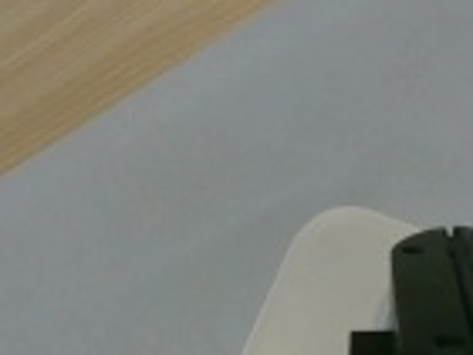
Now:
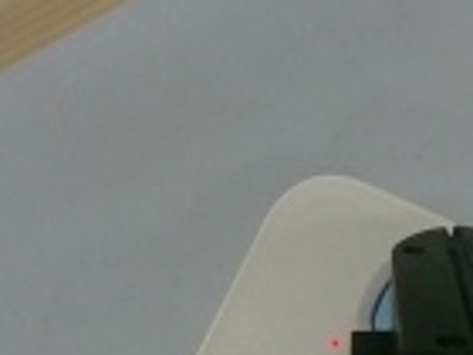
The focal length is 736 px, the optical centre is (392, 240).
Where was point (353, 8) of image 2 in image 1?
[363, 63]
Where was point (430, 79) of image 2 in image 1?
[435, 121]
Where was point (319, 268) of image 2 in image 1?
[338, 289]
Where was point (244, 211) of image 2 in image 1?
[275, 249]
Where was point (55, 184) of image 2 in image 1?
[108, 235]
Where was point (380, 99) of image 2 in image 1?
[391, 142]
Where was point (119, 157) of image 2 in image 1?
[163, 208]
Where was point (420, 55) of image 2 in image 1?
[425, 101]
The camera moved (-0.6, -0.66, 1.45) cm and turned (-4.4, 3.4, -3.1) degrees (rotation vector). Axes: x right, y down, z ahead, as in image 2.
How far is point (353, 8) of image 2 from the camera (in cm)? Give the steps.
In image 1: (363, 63)
Lens distortion: small
With the camera's turn undone = (363, 63) rotated by (4.4, -3.4, 3.1) degrees = (329, -1)
Parallax in x = 329 - 353 = -24 px
Pixels from centre = 329 - 392 = -63 px
Depth = (focal length * move right - pixels from centre * move ahead) / parallax = (736 * (-0.6) - (-63) * 1.45) / (-24) = (-441.6 - (-91.35)) / (-24) = -350.25 / (-24) = 14.6 cm
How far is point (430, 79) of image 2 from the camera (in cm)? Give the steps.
In image 1: (435, 121)
Lens distortion: small
With the camera's turn undone = (435, 121) rotated by (4.4, -3.4, 3.1) degrees = (400, 64)
Parallax in x = 400 - 430 = -30 px
Pixels from centre = 400 - 392 = 8 px
Depth = (focal length * move right - pixels from centre * move ahead) / parallax = (736 * (-0.6) - 8 * 1.45) / (-30) = (-441.6 - 11.6) / (-30) = -453.2 / (-30) = 15.1 cm
